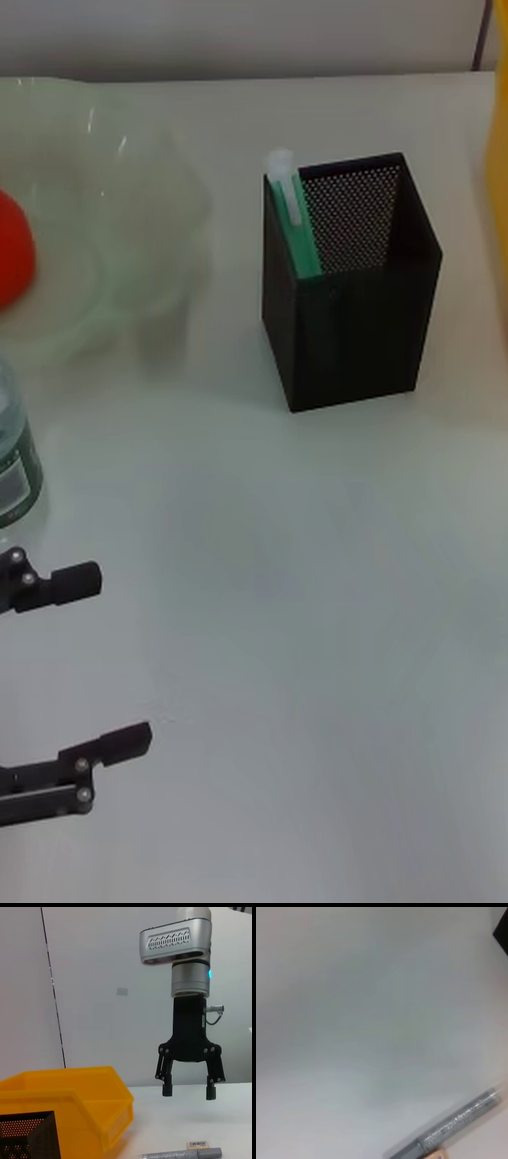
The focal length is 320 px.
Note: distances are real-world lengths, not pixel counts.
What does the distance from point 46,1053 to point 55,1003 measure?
0.15 meters

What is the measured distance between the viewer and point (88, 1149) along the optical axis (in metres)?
0.43

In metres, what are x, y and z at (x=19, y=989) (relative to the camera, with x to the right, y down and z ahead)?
(-0.246, -0.101, 0.750)

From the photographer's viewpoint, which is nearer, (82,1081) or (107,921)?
(82,1081)

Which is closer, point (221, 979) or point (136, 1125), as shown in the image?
point (136, 1125)

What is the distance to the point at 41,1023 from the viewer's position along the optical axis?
82.1 centimetres

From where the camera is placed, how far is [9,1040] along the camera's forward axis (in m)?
0.70

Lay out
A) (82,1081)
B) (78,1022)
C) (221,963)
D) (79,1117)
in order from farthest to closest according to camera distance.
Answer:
(221,963)
(78,1022)
(82,1081)
(79,1117)

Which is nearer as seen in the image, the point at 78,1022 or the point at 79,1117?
the point at 79,1117

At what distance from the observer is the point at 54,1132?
369 mm

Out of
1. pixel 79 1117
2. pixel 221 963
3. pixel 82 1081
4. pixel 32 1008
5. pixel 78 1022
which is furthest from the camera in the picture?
pixel 221 963

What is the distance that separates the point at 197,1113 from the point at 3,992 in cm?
47.3

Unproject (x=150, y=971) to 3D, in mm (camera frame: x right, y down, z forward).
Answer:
(63, -157, 813)

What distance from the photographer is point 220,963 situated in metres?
2.30

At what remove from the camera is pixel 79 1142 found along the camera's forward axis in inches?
17.25

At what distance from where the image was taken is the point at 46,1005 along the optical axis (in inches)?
33.32

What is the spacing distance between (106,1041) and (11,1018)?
0.25m

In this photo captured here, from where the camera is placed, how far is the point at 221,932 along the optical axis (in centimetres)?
226.5

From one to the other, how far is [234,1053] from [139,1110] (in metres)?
1.87

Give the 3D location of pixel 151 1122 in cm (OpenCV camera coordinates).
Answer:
(4.7, 16.4, 58.6)

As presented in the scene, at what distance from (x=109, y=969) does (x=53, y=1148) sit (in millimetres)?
564

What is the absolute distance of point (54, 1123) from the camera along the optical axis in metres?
0.37

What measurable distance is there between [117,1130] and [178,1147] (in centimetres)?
9.6
